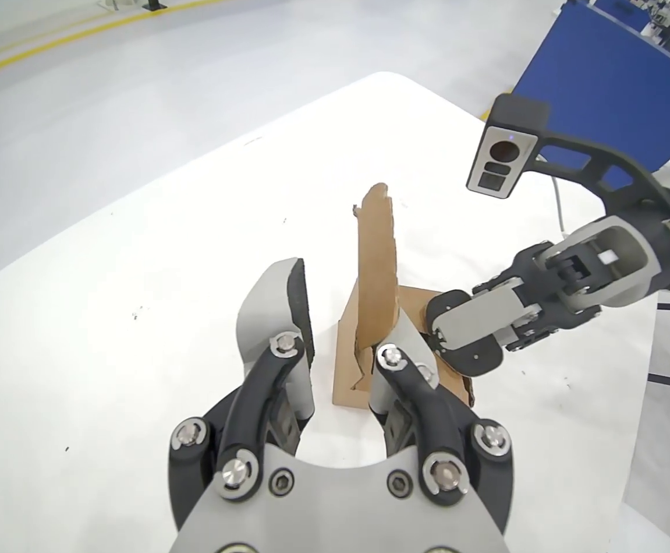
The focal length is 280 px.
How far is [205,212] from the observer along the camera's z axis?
12.40 inches

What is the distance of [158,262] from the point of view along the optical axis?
27.6 cm

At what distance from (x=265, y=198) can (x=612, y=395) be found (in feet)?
1.484

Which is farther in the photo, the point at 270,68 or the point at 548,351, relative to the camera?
the point at 270,68

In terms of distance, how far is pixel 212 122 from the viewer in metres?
1.457

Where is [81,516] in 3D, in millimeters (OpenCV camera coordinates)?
(-179, 168, 170)

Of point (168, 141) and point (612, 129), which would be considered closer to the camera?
point (612, 129)

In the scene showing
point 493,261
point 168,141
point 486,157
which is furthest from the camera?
point 168,141

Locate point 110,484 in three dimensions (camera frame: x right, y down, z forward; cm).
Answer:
(-16.3, 15.0, 18.3)

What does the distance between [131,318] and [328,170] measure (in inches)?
11.20

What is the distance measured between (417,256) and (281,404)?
0.925 feet

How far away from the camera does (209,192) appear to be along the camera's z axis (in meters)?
0.330

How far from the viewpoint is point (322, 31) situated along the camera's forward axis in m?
2.210

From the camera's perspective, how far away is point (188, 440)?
0.219 ft

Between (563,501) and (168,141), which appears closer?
(563,501)

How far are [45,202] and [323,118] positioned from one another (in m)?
1.304

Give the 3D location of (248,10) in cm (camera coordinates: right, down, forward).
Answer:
(-68.7, -211.8, 217.2)

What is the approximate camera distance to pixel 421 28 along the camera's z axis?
2.606m

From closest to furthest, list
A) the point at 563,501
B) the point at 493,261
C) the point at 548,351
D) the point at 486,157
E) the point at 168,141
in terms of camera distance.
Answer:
1. the point at 486,157
2. the point at 563,501
3. the point at 548,351
4. the point at 493,261
5. the point at 168,141

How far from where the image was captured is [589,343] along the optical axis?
0.305 metres

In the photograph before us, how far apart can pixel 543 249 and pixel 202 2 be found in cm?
311.0

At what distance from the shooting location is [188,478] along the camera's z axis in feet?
0.198
